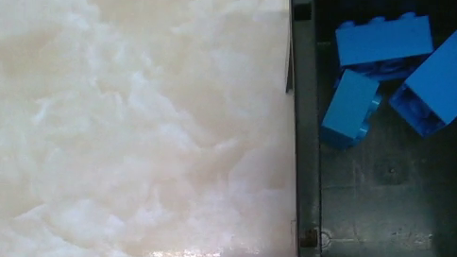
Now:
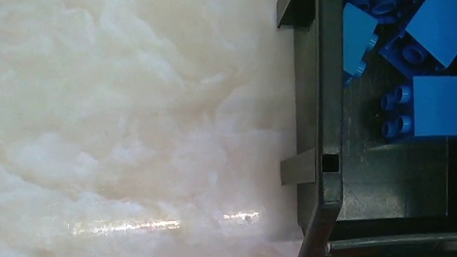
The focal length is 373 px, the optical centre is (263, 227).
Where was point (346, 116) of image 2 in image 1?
[359, 173]
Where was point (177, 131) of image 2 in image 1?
[193, 194]
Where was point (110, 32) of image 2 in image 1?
[137, 109]
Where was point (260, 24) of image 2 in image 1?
[270, 89]
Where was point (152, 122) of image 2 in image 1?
[171, 186]
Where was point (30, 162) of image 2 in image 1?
[69, 224]
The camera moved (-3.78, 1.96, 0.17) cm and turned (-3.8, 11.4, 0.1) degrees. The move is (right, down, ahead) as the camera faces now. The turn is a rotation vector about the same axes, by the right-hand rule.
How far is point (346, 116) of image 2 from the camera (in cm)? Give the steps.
Match in image 1: (359, 173)
Lens distortion: small
With the camera's turn undone = (359, 173) rotated by (3.8, -11.4, -0.1) degrees = (283, 149)
Disparity in x = 283 - 346 = -63 px
Pixels from centre = 283 - 263 = 20 px
Depth = (focal length * move right - pixels from centre * move ahead) / disparity = (373 * (-3.78) - 20 * 0.17) / (-63) = (-1409.94 - 3.4) / (-63) = -1413.34 / (-63) = 22.4 cm
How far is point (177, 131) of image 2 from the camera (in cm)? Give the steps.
Match in image 1: (193, 194)
Lens distortion: small
With the camera's turn undone = (193, 194) rotated by (3.8, -11.4, -0.1) degrees = (111, 166)
Disparity in x = 111 - 177 = -66 px
Pixels from centre = 111 - 263 = -152 px
Depth = (focal length * move right - pixels from centre * move ahead) / disparity = (373 * (-3.78) - (-152) * 0.17) / (-66) = (-1409.94 - (-25.84)) / (-66) = -1384.1 / (-66) = 21.0 cm
